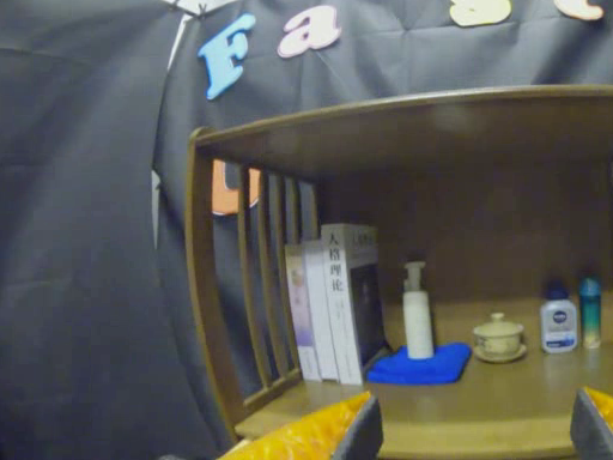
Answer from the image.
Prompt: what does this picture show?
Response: a wooden shelf holding books, a few bottles, a folded cloth and a small lidded pot, with a dark fabric backdrop and colorful letters behind it.

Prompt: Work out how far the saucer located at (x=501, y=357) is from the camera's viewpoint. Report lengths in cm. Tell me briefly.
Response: Depth: 49.5 cm.

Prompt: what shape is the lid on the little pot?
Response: it's a rounded dome with a small knob on top.

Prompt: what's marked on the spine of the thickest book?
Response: dark chinese characters

